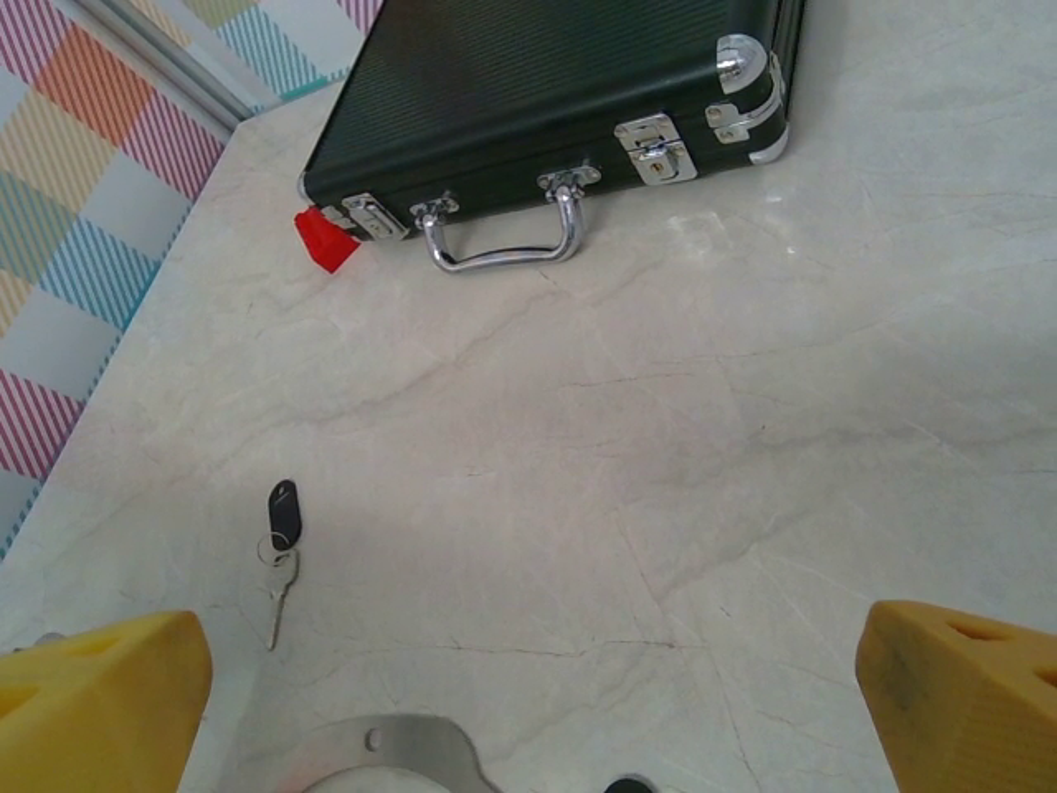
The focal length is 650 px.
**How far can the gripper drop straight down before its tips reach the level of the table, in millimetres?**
154 millimeters.

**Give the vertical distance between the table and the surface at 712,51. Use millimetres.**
65 millimeters.

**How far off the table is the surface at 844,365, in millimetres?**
0 millimeters.

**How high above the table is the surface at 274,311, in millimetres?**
0 millimeters.

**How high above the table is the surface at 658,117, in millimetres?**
51 millimeters.

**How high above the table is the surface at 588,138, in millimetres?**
49 millimeters.

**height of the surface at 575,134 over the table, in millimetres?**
53 millimeters.

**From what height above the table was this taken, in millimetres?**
238 millimeters.

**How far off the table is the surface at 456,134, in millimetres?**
65 millimeters.

